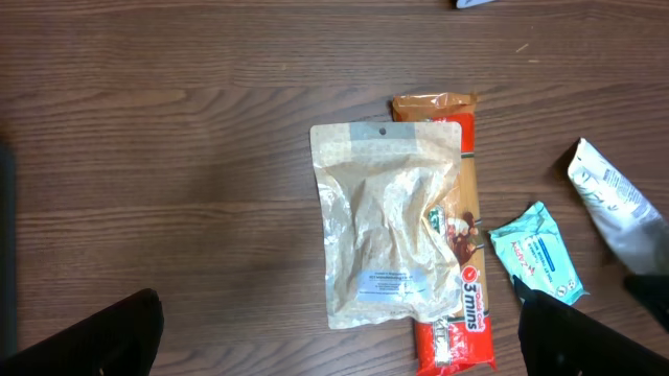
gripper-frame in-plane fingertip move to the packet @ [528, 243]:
22.5 cm to the right, then 15.9 cm down
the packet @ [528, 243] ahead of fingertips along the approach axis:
25.6 cm
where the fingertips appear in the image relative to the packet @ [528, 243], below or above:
below
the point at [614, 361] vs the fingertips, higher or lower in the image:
lower
